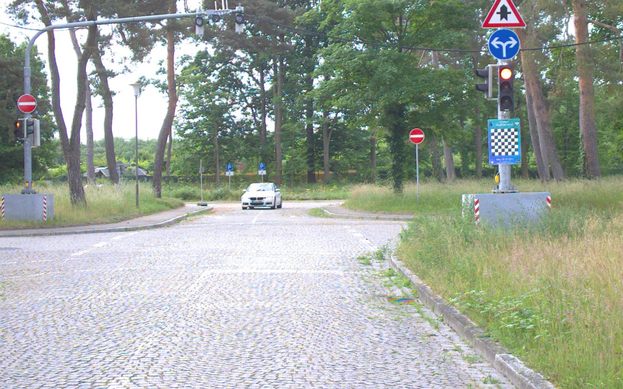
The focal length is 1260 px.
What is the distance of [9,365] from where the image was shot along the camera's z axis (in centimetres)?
1047

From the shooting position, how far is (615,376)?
816cm

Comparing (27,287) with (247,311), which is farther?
(27,287)

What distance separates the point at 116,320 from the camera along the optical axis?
13.4 m

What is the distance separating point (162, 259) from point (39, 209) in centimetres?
1758

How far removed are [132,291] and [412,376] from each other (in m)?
7.62

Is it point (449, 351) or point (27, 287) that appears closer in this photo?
point (449, 351)

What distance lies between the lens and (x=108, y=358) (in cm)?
1056

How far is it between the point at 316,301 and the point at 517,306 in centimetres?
386

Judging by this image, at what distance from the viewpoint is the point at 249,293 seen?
1622cm

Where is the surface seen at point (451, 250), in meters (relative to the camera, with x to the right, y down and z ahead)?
(2.17, 0.86, 19.49)

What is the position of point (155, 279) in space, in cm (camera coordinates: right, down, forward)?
(-235, 127, 1897)

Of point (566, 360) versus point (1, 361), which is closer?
point (566, 360)

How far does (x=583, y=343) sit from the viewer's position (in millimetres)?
9351

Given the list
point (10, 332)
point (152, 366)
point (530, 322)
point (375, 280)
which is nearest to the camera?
point (152, 366)

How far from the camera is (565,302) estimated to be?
428 inches

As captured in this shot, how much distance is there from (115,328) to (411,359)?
332 centimetres

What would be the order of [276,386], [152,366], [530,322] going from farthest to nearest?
[530,322]
[152,366]
[276,386]

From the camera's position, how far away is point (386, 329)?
1292 centimetres

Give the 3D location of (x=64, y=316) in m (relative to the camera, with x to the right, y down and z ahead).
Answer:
(-2.75, 1.35, 13.96)

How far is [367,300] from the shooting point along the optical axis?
15.8 meters

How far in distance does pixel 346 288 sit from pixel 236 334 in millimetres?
5375

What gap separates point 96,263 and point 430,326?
1102cm
